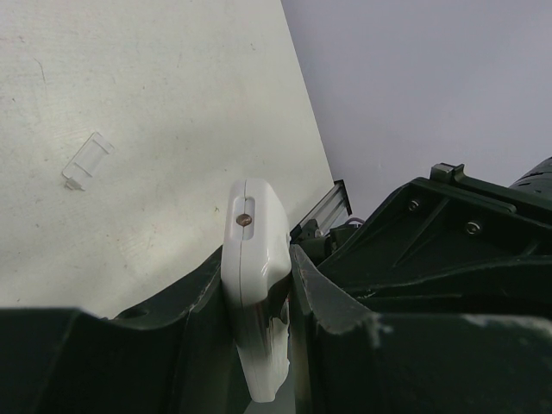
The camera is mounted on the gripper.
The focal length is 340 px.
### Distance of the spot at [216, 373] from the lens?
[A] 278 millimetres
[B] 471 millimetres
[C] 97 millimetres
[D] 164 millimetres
[C] 97 millimetres

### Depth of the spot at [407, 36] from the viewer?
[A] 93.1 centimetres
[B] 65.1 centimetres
[B] 65.1 centimetres

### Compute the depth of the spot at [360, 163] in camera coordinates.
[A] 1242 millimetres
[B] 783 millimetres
[B] 783 millimetres

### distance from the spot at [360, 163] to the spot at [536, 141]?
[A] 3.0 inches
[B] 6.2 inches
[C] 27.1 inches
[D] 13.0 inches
[D] 13.0 inches

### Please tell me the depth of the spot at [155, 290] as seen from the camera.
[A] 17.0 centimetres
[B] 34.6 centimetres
[B] 34.6 centimetres

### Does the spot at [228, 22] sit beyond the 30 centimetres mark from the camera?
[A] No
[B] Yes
[B] Yes

